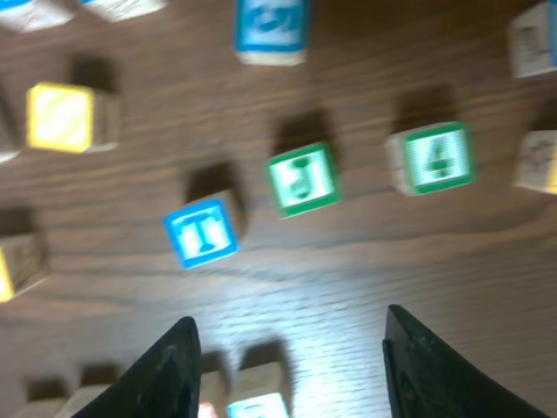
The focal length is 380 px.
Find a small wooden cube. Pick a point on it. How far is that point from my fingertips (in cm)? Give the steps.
Where the fingertips would meet: at (281, 345), depth ≈ 9.5 cm
Small wooden cube: at (72, 110), depth ≈ 18.5 cm
Forward = object depth - fingertip depth = 18.5 - 9.5 = 9.0 cm
Right of the fingertips ≈ -10.3 cm
Down from the fingertips ≈ -8.3 cm
Total distance = √(forward² + right² + down²) = √(9.0² + (-10.3)² + (-8.3)²) = 16.0 cm
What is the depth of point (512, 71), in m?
0.198
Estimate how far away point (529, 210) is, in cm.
21.1
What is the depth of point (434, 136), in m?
0.178
